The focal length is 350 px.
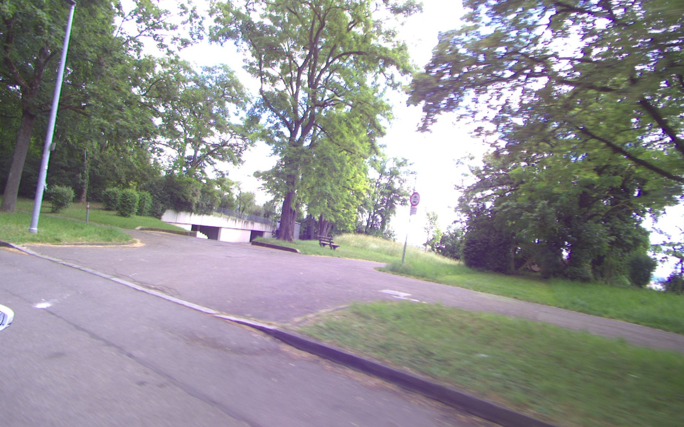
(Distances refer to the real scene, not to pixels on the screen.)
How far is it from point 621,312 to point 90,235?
50.5 feet

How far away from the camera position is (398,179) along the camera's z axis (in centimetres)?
6362

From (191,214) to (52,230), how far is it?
26.8 m

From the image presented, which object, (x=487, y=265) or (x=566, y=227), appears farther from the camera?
(x=487, y=265)

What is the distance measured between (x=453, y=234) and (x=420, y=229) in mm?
19189

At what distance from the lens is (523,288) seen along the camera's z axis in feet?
42.8

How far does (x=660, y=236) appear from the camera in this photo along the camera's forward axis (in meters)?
26.0

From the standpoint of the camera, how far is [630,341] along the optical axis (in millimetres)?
6104

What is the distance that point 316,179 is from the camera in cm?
2186

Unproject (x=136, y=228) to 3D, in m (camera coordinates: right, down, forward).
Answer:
(-10.26, 0.27, 17.38)

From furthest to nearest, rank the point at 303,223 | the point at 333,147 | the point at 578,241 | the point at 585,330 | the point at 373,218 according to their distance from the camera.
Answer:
1. the point at 303,223
2. the point at 373,218
3. the point at 333,147
4. the point at 578,241
5. the point at 585,330

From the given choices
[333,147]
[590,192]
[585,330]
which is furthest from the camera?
[333,147]

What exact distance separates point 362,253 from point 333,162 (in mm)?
8455

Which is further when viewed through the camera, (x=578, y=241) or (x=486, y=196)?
(x=486, y=196)

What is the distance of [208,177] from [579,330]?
3984 centimetres

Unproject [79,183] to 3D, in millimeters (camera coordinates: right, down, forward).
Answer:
(-20863, -2998, 27828)

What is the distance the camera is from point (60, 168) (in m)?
29.1

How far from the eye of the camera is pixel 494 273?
1950 cm

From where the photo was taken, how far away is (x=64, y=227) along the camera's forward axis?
37.8ft

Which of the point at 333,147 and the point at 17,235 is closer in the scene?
the point at 17,235

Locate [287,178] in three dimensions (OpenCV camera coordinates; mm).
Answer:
(-3127, -2415, 19628)

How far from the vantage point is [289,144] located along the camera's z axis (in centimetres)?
2032

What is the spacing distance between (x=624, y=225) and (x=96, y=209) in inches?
1444
